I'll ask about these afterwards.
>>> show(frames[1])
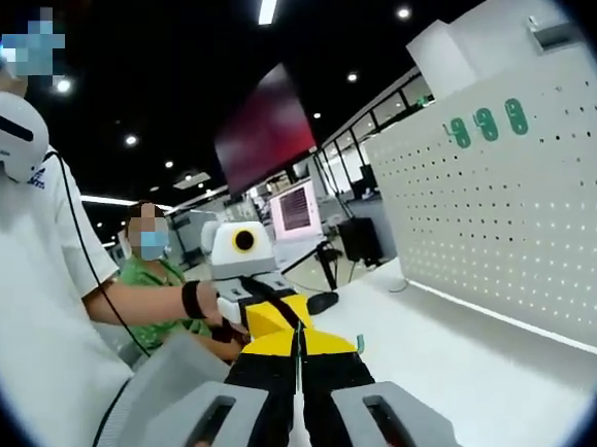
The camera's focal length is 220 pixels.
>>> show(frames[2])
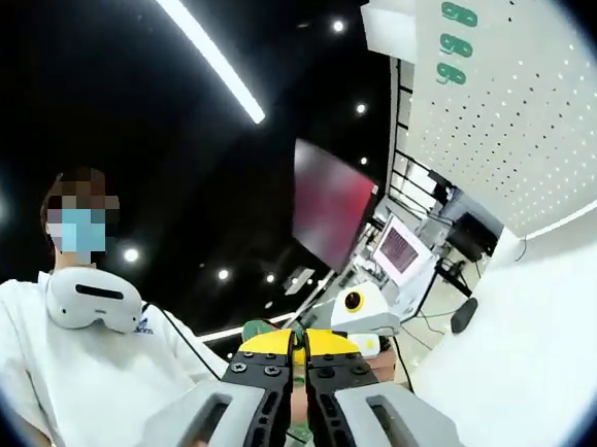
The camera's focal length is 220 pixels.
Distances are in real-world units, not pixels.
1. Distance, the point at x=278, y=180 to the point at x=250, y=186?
497 mm
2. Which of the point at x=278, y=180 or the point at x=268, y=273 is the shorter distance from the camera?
The point at x=278, y=180
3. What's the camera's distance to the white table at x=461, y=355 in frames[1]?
217 mm
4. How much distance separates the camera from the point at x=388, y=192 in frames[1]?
471 mm
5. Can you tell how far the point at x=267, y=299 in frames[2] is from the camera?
5333 mm
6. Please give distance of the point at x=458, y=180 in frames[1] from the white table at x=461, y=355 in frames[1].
276 mm
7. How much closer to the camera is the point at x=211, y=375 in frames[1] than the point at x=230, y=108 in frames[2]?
1799 mm
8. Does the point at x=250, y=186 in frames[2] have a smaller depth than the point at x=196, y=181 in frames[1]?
Yes
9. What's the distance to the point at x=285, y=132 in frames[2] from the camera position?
2870 mm
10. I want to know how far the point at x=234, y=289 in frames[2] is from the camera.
4193 mm
